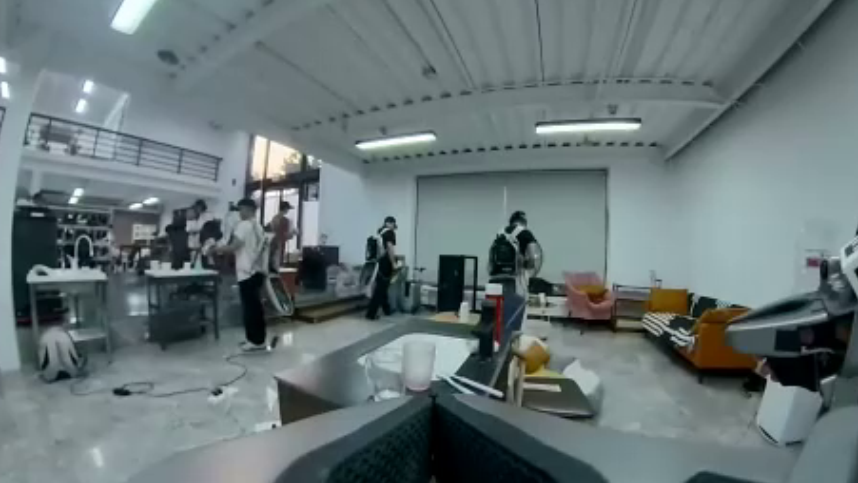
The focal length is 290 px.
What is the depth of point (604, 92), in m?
2.488
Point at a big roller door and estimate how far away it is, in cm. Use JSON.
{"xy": [562, 206], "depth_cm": 451.2}
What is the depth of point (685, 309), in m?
3.052
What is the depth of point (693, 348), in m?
1.982
